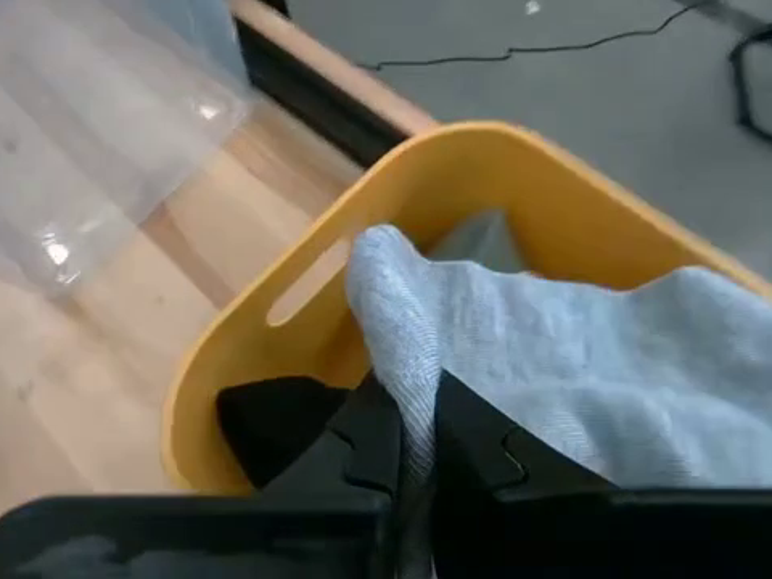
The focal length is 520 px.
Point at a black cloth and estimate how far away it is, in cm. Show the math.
Pixel: (271, 409)
Edge pixels: (231, 450), (311, 377)
Apparent size = √((311 − 231)² + (450 − 377)²) = 108 px
Real size ≈ 3.1 cm
Distance = focal length × real size / apparent size = 520 × 3.1 / 108 = 14.9 cm
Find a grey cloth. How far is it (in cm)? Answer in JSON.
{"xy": [592, 370], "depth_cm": 13.9}
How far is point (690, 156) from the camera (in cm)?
111.4
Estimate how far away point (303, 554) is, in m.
0.04
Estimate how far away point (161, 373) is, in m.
0.23
